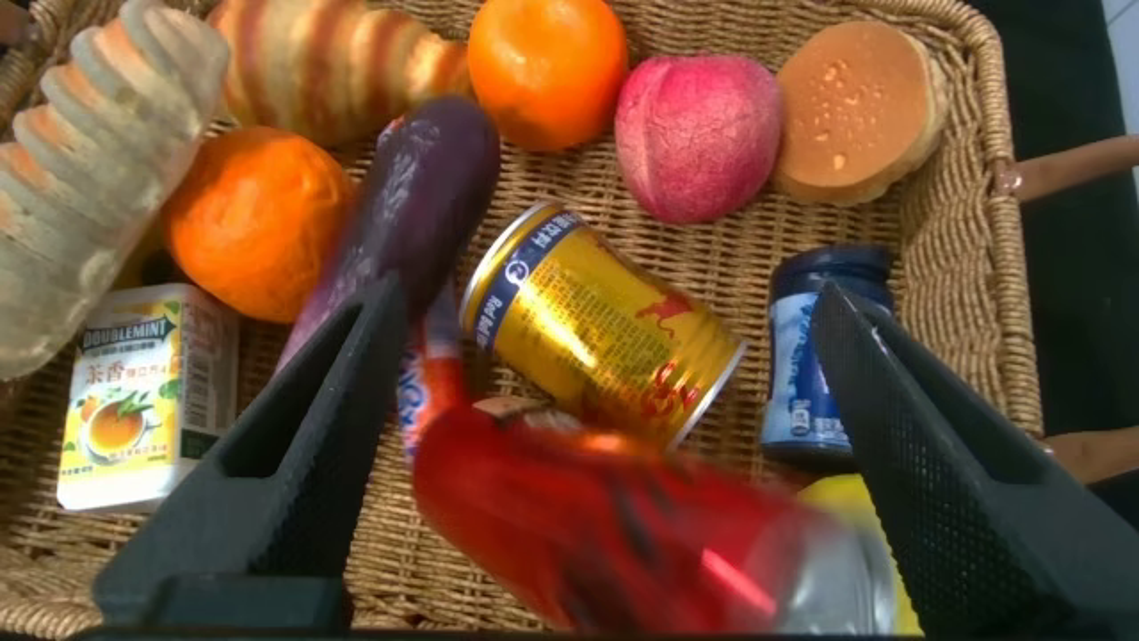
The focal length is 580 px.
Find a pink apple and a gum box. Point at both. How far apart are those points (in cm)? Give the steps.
Pink apple: pixel (700, 132), depth ≈ 22.3 cm
Gum box: pixel (123, 401), depth ≈ 20.3 cm
Gap across the image ≈ 23.3 cm
Depth gap = 22.3 - 20.3 = 2.0 cm
Distance = √(gap across the image² + depth gap²) = √(23.3² + 2.0²) = 23.4 cm
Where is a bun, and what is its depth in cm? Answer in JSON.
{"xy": [862, 109], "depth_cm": 24.1}
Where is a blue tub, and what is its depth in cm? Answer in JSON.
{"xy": [796, 364], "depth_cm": 21.9}
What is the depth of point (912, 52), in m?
0.232
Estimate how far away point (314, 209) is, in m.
0.210
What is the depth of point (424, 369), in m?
0.211
